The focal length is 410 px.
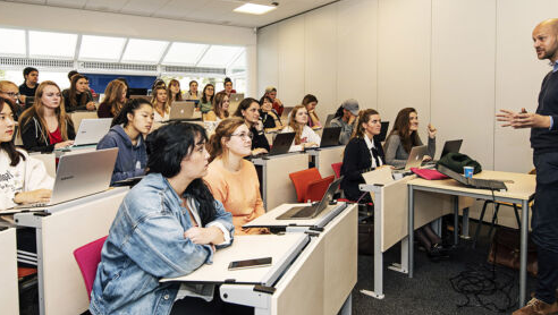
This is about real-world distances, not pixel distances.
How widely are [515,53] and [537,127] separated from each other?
255 centimetres

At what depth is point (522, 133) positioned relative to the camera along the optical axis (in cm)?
464

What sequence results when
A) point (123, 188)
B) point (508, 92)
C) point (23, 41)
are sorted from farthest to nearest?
1. point (23, 41)
2. point (508, 92)
3. point (123, 188)

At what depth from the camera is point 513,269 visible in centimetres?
345

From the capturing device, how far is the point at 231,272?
1365 millimetres

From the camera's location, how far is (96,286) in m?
1.44

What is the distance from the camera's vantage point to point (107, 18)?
764 cm

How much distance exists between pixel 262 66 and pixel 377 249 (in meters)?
7.09

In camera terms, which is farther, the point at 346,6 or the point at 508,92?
the point at 346,6

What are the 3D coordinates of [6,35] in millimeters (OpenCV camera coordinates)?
(-5972, -2667, 8530)

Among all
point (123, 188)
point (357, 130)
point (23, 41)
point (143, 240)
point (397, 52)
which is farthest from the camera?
point (23, 41)

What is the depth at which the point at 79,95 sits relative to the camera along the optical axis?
5.42 metres

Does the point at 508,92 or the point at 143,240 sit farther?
the point at 508,92

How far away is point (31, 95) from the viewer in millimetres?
6045

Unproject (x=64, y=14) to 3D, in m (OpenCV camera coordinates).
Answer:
(-3.95, -2.64, 7.21)

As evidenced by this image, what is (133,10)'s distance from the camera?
7558 mm

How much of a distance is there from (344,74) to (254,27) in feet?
10.6

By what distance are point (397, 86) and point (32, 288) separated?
5.33m

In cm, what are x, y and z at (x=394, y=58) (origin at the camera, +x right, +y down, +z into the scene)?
(169, -147, 608)

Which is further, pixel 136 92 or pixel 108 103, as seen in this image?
pixel 136 92

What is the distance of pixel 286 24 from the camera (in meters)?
8.42

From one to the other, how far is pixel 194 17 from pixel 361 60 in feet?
12.0

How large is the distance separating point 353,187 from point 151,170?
2341 mm
